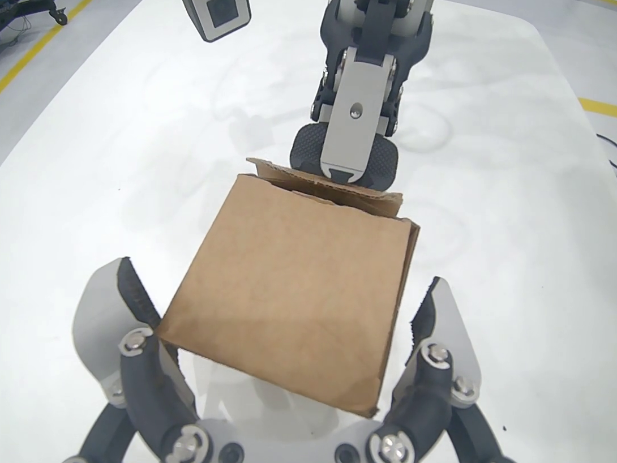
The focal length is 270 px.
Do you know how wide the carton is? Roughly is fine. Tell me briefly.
About 8 centimeters.
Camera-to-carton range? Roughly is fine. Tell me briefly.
Maybe 11 centimeters.
